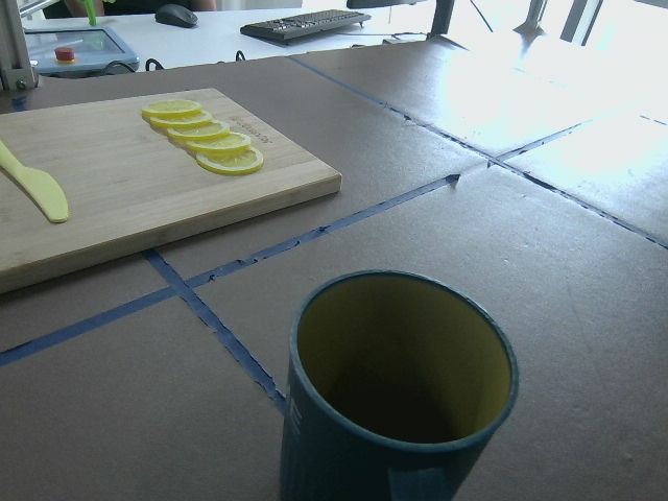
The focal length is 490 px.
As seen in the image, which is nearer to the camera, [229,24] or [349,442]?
[349,442]

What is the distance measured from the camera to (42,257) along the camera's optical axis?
301 mm

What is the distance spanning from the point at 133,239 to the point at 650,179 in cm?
57.7

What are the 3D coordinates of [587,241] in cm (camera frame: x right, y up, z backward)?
(22.9, 1.1, -43.9)

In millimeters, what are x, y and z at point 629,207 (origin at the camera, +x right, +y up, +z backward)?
(310, 48, -508)

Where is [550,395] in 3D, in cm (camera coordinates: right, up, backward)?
(12.9, -8.4, -28.9)

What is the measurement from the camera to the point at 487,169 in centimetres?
53.4

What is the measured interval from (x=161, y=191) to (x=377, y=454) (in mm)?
299

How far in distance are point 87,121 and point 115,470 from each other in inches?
13.99

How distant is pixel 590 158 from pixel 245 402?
54.1 centimetres

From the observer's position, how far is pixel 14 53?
0.503m

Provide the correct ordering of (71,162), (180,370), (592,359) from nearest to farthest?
(180,370) → (592,359) → (71,162)

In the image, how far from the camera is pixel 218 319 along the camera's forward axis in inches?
11.87

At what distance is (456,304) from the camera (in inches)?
7.81

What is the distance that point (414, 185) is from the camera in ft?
1.577

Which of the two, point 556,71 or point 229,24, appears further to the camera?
point 229,24

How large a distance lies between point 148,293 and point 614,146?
0.624 metres

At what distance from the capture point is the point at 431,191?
1.560ft

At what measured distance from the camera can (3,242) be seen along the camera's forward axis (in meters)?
0.306

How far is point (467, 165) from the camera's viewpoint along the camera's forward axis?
53.6 cm

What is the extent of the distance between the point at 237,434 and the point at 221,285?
113 millimetres

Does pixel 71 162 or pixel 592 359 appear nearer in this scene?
pixel 592 359

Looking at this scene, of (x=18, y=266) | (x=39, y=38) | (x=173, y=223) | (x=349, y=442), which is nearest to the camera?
(x=349, y=442)
